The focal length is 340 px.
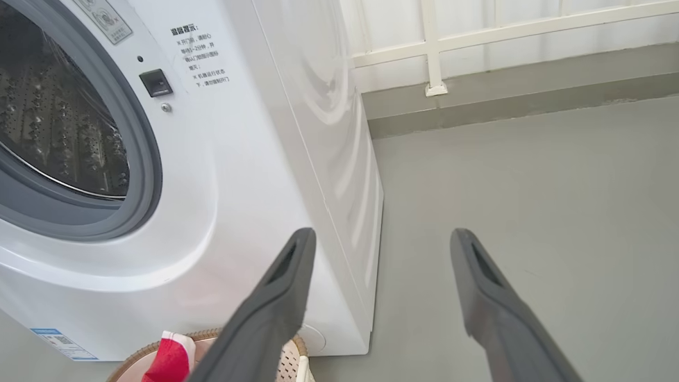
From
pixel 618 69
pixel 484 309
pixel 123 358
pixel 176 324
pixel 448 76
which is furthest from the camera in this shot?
pixel 448 76

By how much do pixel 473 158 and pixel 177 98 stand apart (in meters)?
0.857

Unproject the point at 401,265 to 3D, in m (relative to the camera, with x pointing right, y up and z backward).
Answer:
(0.135, -0.164, -0.725)

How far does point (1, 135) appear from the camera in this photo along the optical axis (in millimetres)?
544

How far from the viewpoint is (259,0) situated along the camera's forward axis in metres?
0.333

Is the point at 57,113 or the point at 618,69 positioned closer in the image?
the point at 57,113

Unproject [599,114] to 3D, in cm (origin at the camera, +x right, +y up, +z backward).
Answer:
(83.4, 24.9, -102.0)

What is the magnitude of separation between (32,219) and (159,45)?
1.202ft

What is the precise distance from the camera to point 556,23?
109.1cm

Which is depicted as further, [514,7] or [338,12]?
[514,7]

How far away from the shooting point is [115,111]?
0.362 metres

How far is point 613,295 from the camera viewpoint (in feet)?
1.745

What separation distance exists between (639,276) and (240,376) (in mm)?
746

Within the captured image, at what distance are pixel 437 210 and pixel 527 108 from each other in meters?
0.562

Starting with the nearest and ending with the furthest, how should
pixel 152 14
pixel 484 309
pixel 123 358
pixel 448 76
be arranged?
1. pixel 484 309
2. pixel 152 14
3. pixel 123 358
4. pixel 448 76

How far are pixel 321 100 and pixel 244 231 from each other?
0.688 feet

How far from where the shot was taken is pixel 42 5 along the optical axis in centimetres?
31.5

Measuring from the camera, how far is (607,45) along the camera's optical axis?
1199 millimetres

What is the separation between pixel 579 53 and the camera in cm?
123.3

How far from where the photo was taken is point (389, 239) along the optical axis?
80.3 centimetres

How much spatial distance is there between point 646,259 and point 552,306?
0.708ft

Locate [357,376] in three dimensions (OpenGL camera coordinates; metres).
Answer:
(0.030, -0.310, -0.549)

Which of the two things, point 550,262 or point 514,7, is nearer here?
point 550,262
